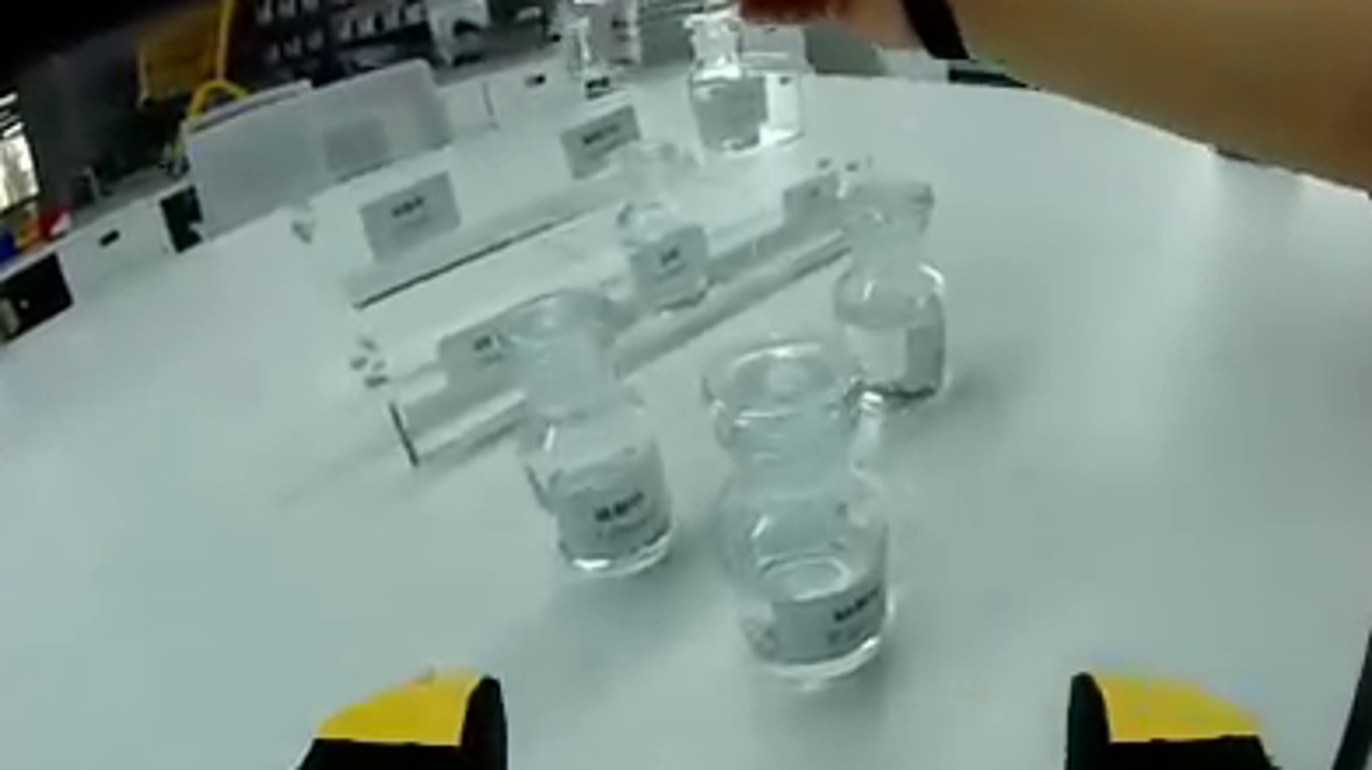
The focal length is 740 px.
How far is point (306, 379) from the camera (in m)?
0.402
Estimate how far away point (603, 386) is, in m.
0.220
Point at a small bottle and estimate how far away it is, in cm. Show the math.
Position in the image: (887, 292)
Opposite edges: (889, 180), (889, 404)
Apparent size = 404 - 180 = 224 px
True size ≈ 9.4 cm
Depth = focal length * true size / apparent size = 740 * 9.4 / 224 = 31.1 cm
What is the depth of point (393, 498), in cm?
28.8
